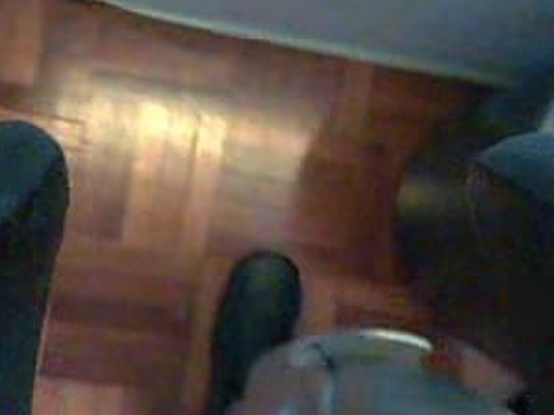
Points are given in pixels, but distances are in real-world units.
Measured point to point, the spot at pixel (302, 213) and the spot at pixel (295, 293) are 68 mm apart.
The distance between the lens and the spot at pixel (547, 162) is 94 mm.
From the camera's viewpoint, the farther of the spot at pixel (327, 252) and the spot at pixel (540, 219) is the spot at pixel (327, 252).
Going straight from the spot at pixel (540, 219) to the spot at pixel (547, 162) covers 10 mm.
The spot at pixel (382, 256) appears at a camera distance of 673 mm.
